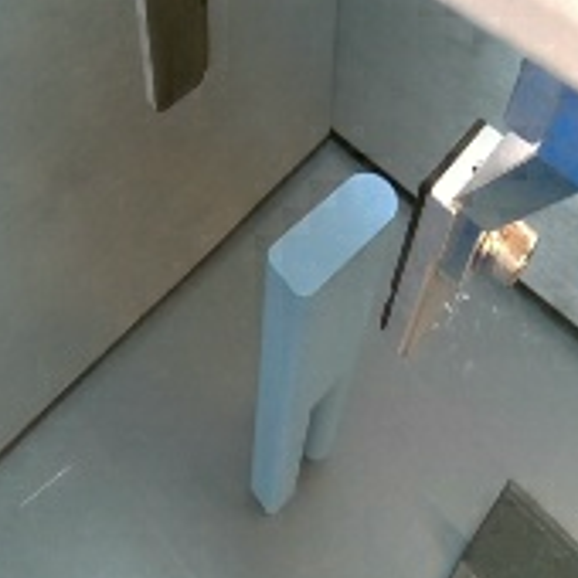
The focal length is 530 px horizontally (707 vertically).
Q1. From the camera's point of view, is the spot at (484, 307) more than 54 centimeters away?
[a] No
[b] Yes
A1. [a] No

Q2. From the camera's point of view, is the spot at (300, 572) more than 61 centimeters away?
[a] No
[b] Yes
A2. [a] No

Q3. From the camera's point of view, is the spot at (205, 494) more than 13 centimeters away?
[a] No
[b] Yes
A3. [b] Yes

